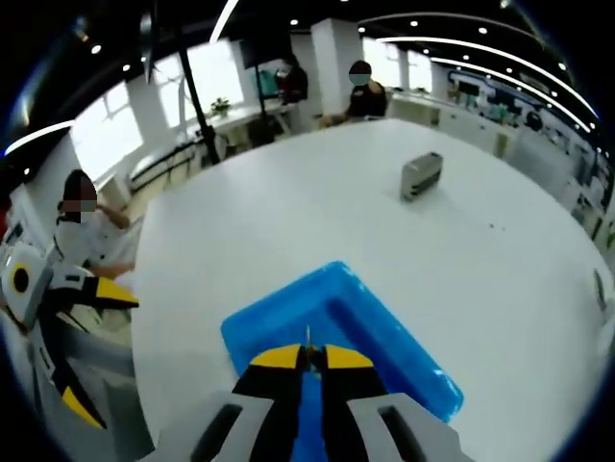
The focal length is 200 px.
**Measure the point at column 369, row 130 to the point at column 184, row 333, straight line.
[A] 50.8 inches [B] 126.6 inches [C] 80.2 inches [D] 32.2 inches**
[D] 32.2 inches

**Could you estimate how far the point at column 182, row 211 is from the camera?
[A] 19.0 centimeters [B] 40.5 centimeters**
[B] 40.5 centimeters

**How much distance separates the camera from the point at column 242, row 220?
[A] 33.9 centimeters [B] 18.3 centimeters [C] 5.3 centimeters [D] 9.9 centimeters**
[A] 33.9 centimeters

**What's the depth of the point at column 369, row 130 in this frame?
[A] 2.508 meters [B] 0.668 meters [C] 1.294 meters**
[B] 0.668 meters

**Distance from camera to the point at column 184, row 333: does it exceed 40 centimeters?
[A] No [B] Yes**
[A] No

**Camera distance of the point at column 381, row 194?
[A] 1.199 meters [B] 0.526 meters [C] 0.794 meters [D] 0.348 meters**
[D] 0.348 meters

